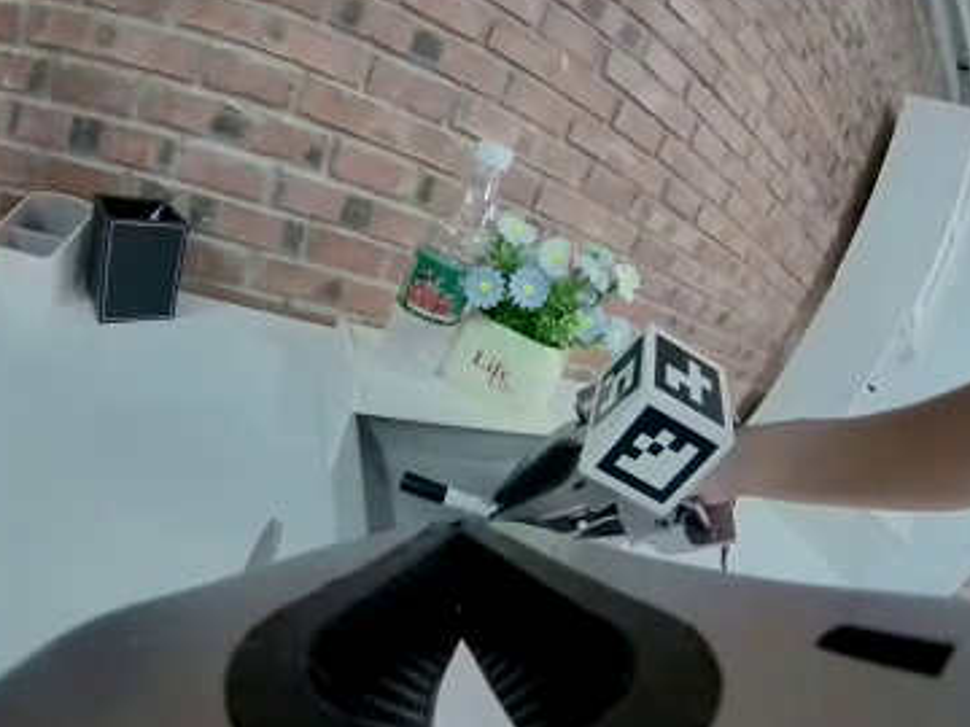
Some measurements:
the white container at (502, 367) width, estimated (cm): 7
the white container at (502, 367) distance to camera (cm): 38
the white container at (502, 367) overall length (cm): 11
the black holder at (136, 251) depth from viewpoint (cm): 35
